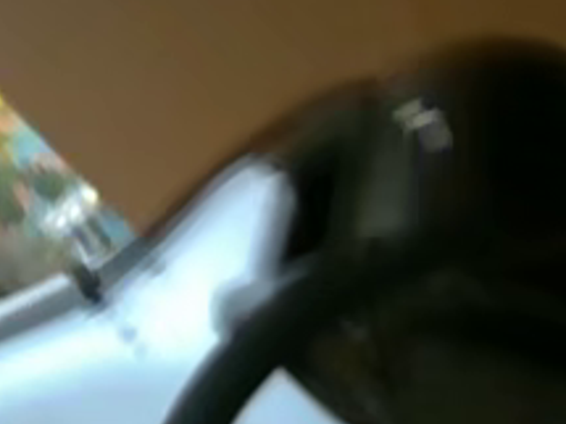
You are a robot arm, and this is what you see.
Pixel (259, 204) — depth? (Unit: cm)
Estimated at 20.0 centimetres.
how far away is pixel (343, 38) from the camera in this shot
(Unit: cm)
Roughly 89.3 centimetres from the viewpoint.
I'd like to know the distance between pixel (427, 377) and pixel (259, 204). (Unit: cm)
Close to 6.6 centimetres.
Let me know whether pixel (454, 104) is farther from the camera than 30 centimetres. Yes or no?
no
